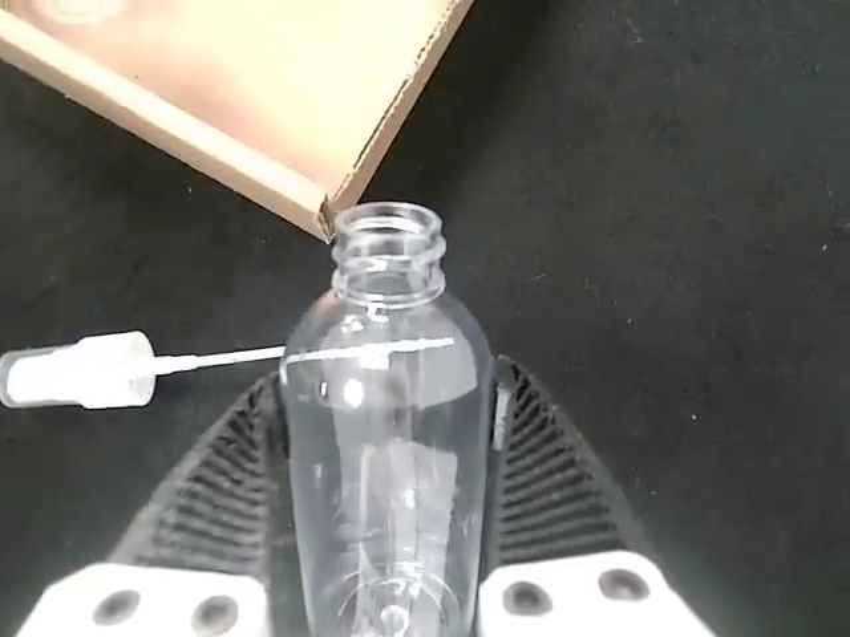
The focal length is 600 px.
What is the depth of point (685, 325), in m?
0.207
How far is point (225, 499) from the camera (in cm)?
9.4
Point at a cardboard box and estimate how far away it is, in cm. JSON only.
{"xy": [284, 98], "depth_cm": 20.4}
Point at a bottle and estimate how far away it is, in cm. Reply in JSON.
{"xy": [388, 364], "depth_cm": 11.6}
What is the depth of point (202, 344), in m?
0.199
